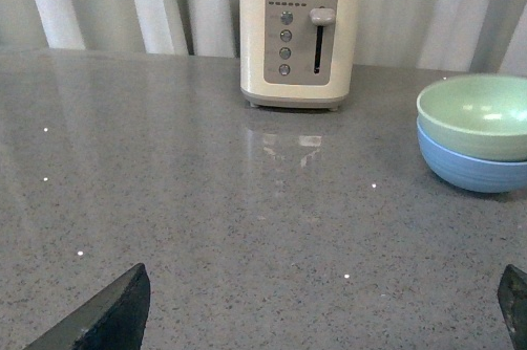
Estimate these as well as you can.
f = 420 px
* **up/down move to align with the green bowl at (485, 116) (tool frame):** down: 4 inches
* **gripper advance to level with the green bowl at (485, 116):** 15 inches
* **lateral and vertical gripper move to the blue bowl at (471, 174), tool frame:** right: 7 inches, down: 4 inches
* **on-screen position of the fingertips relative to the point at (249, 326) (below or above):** above
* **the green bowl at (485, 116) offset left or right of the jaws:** right: 9 inches
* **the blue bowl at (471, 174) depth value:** 15 inches
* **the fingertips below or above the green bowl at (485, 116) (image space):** below
